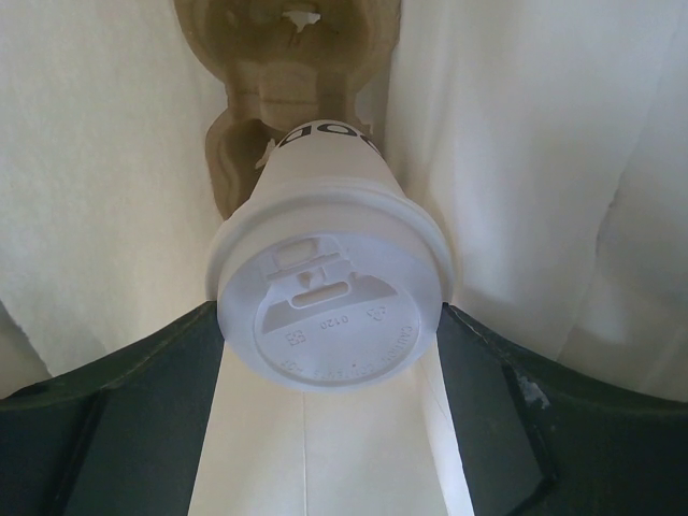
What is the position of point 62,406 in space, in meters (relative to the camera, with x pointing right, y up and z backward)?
(-0.040, -0.021, -0.060)

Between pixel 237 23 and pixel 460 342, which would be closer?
pixel 460 342

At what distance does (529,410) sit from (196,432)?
87 millimetres

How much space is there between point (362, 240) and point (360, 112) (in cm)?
12.8

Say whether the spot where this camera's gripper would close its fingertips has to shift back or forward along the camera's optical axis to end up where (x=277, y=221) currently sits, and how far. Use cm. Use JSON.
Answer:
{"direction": "back", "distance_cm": 2.3}

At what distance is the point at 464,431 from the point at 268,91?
0.169 m

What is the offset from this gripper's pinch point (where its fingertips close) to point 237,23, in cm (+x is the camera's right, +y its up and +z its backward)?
(-4.4, 12.7, -4.2)

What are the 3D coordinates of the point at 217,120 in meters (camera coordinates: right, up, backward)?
(-0.060, 0.072, -0.214)

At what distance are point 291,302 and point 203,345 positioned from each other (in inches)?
1.15

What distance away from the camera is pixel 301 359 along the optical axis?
0.145 meters

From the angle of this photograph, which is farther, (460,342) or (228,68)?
(228,68)

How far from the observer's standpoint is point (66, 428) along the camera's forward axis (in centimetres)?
6.0

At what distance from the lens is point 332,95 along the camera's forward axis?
0.682ft

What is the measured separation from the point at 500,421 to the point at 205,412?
0.083 m

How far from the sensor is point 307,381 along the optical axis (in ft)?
0.492

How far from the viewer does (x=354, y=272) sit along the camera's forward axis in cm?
12.9

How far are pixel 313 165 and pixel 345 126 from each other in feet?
0.230

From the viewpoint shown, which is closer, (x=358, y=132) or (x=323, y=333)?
(x=323, y=333)

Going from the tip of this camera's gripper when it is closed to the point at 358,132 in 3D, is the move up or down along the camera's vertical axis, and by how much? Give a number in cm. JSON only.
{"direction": "up", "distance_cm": 8.2}

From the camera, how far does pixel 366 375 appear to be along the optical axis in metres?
0.150

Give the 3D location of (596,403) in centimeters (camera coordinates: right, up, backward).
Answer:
(4.0, -2.1, -6.3)

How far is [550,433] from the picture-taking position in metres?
0.071

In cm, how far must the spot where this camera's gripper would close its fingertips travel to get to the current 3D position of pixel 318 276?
2.4

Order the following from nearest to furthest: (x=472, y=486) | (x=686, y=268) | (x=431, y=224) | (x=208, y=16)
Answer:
(x=686, y=268), (x=472, y=486), (x=431, y=224), (x=208, y=16)

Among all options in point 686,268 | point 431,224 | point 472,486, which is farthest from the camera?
point 431,224

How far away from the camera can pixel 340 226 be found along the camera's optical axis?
0.122 meters

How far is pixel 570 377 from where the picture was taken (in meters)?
0.083
